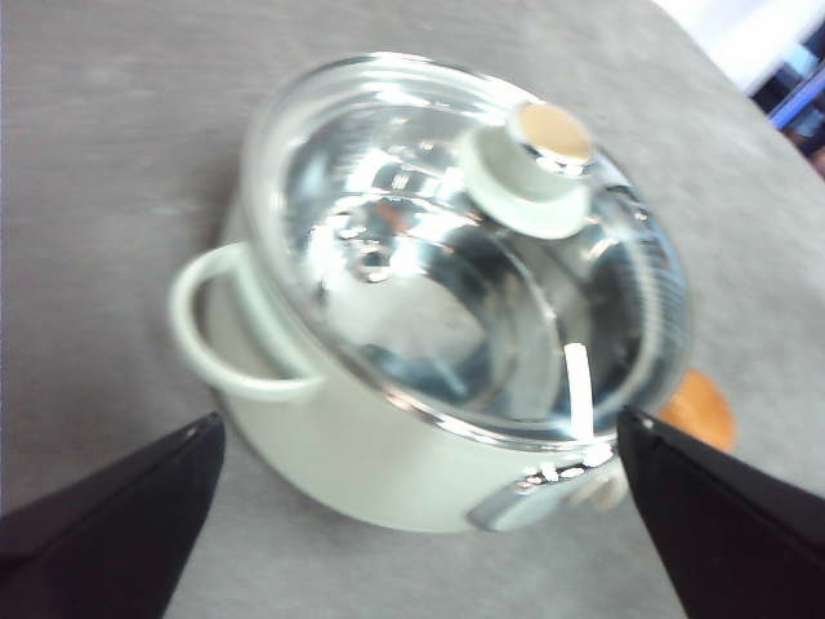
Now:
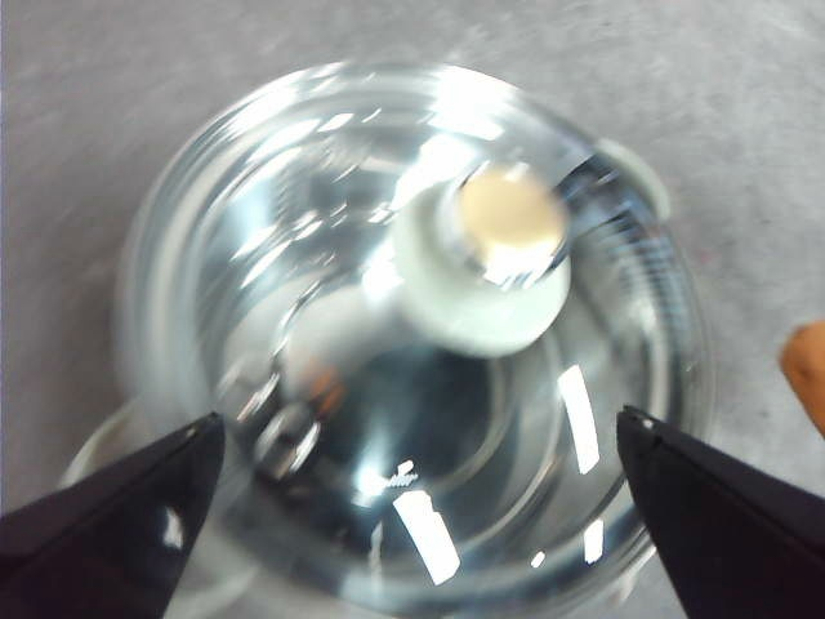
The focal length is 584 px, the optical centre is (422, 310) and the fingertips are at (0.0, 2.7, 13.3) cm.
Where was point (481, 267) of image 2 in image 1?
[537, 153]
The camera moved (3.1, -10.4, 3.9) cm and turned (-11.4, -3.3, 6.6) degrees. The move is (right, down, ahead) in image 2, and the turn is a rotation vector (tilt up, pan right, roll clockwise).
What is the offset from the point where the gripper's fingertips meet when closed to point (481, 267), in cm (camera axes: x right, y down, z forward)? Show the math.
Match in image 1: (537, 153)
Lens distortion: small
Corrected for the turn = (537, 153) rotated by (11.4, 3.3, -6.6) degrees = (556, 1)
Disparity in y = 1 − 267 = -266 px
Pixels from centre = 1 − 310 = -309 px
Depth = (focal length × move down − pixels from centre × move ahead) / disparity = (584 × (-10.4) − (-309) × 3.9) / (-266) = (-6073.6 − (-1205.1)) / (-266) = -4868.5 / (-266) = 18.3 cm
Right of the camera = (x − centre x) × depth / focal length = (481 − 422) × 18.3 / 584 = 1.8 cm
Down from the camera = (y − centre y) × depth / focal length = (267 − 310) × 18.3 / 584 = -1.3 cm
Offset = (right, down, depth) − fingertips = (1.8, -1.3, 18.3) − (0.0, 2.7, 13.3) = (1.8, -4.0, 5.0) cm
Would the fingertips close on that exact spot? no
